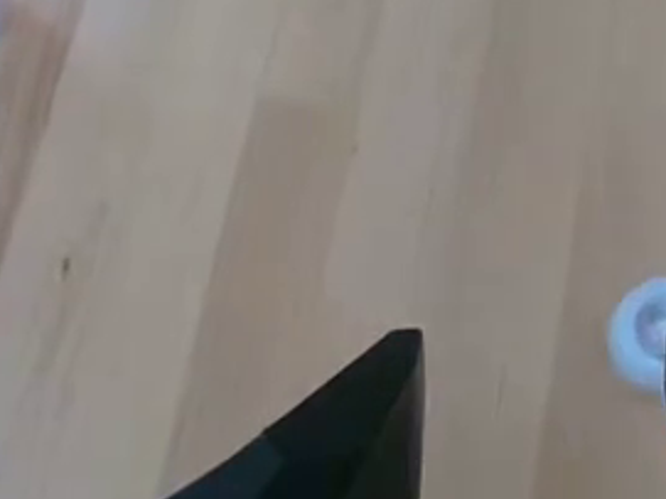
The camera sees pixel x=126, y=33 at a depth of 37.8 centimeters.
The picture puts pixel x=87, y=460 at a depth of 33.4 centimeters.
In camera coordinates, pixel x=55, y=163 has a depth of 37.2 centimeters.
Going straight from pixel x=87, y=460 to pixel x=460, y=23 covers 23.1 centimeters.
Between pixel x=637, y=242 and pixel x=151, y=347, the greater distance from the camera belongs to pixel x=151, y=347.
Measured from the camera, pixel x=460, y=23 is 33.0 centimeters away.
